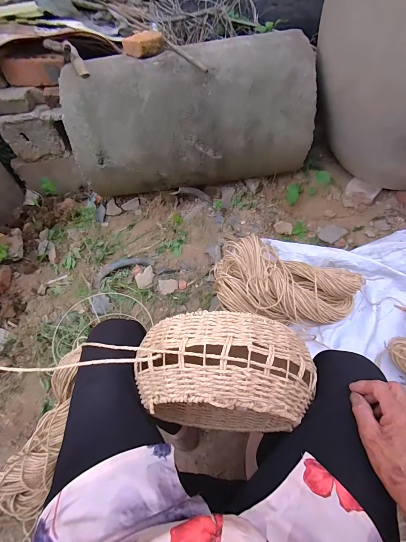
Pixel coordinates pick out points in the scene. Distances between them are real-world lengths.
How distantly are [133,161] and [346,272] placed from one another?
0.845 metres

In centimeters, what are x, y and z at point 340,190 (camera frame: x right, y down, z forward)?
(60.4, -35.5, 125.2)

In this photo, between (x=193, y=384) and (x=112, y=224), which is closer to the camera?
(x=193, y=384)

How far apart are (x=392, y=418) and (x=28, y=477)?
32.76 inches

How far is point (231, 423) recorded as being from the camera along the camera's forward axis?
587 millimetres

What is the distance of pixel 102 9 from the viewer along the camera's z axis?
1253mm

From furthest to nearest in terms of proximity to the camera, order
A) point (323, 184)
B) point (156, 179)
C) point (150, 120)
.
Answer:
point (323, 184), point (156, 179), point (150, 120)

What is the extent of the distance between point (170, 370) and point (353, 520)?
269mm

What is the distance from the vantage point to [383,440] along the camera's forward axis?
1.098 ft

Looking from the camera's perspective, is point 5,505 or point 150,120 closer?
point 5,505

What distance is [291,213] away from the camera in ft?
4.109

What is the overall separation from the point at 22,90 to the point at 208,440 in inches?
55.57

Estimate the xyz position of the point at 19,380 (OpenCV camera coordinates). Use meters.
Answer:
(-0.580, 0.345, 0.901)

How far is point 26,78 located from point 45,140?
0.218 metres

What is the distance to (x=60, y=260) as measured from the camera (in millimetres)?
1194

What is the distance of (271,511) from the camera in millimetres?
343

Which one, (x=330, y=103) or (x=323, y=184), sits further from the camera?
(x=323, y=184)

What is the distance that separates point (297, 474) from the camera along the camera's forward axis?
36.8 cm

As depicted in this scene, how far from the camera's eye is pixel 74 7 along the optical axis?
3.961 feet

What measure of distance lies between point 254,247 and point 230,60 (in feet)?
2.100

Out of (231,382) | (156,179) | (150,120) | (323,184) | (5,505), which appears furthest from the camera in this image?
(323,184)

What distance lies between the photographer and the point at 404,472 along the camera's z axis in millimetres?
311

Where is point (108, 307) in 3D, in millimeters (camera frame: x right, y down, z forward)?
(-338, 129, 1017)
